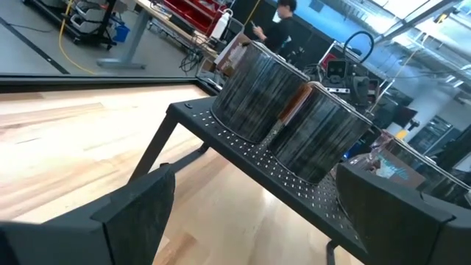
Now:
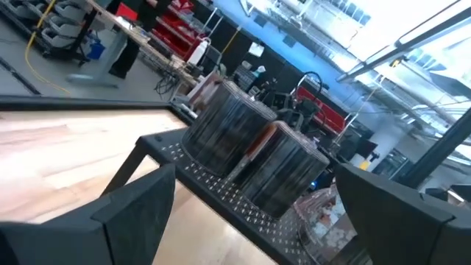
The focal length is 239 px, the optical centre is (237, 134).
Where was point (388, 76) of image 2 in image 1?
[433, 33]
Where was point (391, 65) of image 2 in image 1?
[436, 21]
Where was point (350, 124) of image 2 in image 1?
[385, 92]
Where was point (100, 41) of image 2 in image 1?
[124, 23]
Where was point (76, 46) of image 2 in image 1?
[103, 30]
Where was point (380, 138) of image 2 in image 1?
[421, 105]
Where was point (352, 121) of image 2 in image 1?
[388, 88]
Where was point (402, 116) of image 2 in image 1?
[447, 79]
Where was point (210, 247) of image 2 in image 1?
[245, 215]
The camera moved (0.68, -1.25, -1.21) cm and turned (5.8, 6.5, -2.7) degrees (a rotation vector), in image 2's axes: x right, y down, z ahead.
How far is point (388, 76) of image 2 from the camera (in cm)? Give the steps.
Same point in image 1: (433, 33)
Lens distortion: small
Without the rotation = (433, 33) rotated by (-5.8, -6.5, 2.7) degrees = (389, 75)
Disparity in x = 389 - 388 = 1 px, too small to triangulate
Estimated depth ≈ 385.9 cm
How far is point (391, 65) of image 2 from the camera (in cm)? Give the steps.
Same point in image 1: (436, 21)
Lens distortion: small
Without the rotation = (436, 21) rotated by (-5.8, -6.5, 2.7) degrees = (392, 65)
Disparity in x = 392 - 391 = 1 px, too small to triangulate
Estimated depth ≈ 382.4 cm
